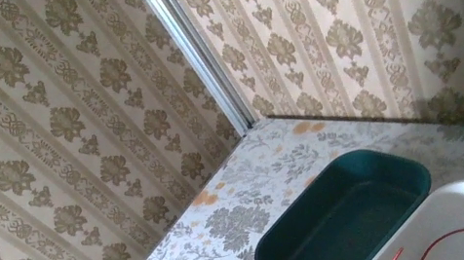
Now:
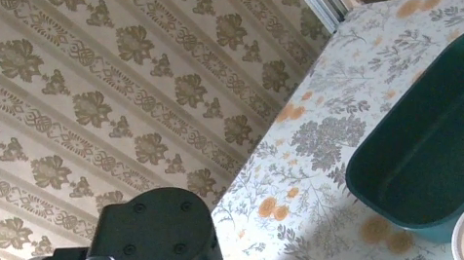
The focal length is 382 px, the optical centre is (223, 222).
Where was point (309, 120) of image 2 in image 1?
[222, 207]
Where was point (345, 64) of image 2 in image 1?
[253, 164]
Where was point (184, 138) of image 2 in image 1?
[104, 213]
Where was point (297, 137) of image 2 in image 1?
[211, 221]
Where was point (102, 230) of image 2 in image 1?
moved
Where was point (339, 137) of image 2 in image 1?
[247, 224]
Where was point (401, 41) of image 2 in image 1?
[296, 152]
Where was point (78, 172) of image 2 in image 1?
out of view
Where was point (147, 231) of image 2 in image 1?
moved
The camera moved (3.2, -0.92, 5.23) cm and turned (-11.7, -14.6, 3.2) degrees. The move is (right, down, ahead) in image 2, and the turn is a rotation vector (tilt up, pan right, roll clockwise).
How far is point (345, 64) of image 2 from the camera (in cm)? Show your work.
In image 1: (253, 164)
Lens distortion: small
Corrected for the turn = (253, 164) rotated by (11.7, 14.6, -3.2) degrees = (354, 70)
Parallax in x = 354 - 345 = 9 px, too small to triangulate
Depth by eye ≈ 68.2 cm
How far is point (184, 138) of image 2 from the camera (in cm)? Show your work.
In image 1: (104, 213)
Lens distortion: small
Corrected for the turn = (104, 213) rotated by (11.7, 14.6, -3.2) degrees = (201, 139)
Parallax in x = 201 - 184 = 17 px
Pixels from centre = 201 - 223 = -22 px
Depth = (focal length * move right - pixels from centre * move ahead) / parallax = (382 * 3.2 - (-22) * 5.23) / 17 = (1222.4 - (-115.06)) / 17 = 1337.46 / 17 = 78.7 cm
